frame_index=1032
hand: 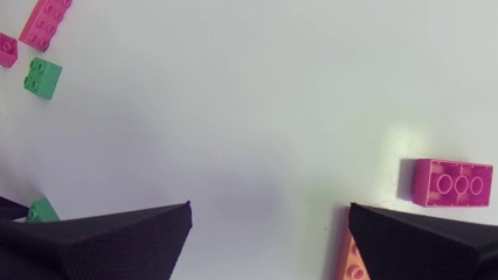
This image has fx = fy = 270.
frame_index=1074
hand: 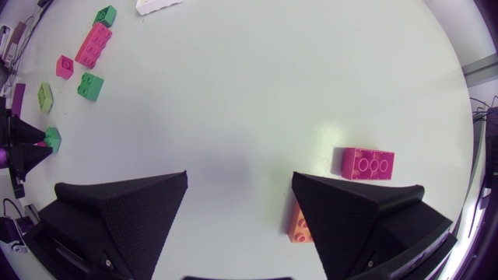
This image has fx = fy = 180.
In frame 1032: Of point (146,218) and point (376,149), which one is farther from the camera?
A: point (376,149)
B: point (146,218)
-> A: point (376,149)
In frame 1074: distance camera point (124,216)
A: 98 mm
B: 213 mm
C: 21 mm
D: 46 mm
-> D: 46 mm
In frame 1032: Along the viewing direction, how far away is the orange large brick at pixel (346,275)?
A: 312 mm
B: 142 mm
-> B: 142 mm
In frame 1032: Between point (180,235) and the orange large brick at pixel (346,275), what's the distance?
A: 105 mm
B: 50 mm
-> A: 105 mm
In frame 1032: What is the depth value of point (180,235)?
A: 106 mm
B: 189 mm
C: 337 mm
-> A: 106 mm
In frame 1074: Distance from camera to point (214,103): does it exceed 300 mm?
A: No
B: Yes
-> A: No
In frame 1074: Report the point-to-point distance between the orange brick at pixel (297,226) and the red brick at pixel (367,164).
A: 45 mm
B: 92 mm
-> B: 92 mm
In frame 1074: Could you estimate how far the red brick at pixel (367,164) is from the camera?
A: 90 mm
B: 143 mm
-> B: 143 mm
